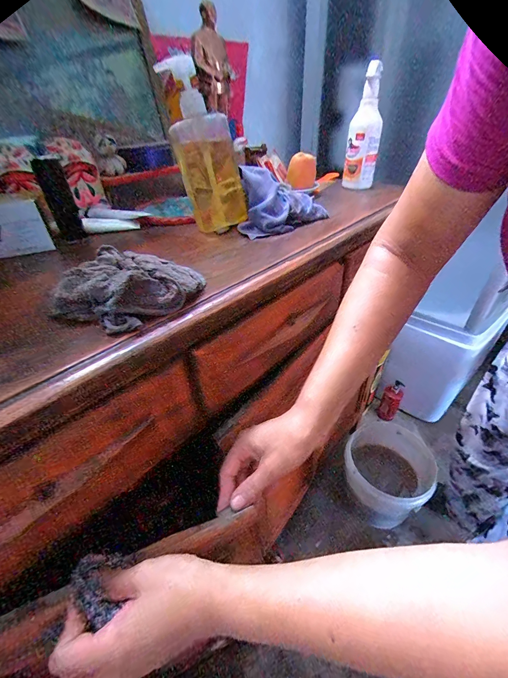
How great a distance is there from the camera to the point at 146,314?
0.975 feet

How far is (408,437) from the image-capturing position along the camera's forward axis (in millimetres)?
1114

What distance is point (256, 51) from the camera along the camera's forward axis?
0.86m

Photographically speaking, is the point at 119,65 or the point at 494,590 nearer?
the point at 494,590

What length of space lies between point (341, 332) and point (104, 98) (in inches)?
29.96

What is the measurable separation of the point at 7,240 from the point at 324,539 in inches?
45.88

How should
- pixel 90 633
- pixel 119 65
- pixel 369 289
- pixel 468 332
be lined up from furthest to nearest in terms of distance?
pixel 468 332, pixel 119 65, pixel 369 289, pixel 90 633

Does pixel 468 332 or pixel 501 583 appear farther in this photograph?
pixel 468 332

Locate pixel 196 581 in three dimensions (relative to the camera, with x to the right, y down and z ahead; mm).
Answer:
(-47, 199, 244)

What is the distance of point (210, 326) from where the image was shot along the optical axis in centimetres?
33.1

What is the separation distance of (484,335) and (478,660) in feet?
3.58

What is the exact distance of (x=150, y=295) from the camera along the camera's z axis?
0.29m

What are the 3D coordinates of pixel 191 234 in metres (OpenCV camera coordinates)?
(-0.109, -0.182, 0.519)

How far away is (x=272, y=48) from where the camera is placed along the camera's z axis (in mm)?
890

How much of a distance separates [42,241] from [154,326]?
1.162 ft

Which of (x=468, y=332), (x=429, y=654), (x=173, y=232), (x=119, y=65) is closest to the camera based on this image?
(x=429, y=654)

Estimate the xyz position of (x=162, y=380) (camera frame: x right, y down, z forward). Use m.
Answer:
(-0.097, 0.044, 0.318)

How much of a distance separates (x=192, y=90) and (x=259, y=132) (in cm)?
64.1

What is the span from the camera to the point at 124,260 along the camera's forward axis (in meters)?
0.32

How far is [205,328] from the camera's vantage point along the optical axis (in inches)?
12.87

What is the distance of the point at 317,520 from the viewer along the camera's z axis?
3.394ft

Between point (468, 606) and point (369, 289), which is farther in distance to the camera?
point (369, 289)

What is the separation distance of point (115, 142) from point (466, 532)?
1331mm
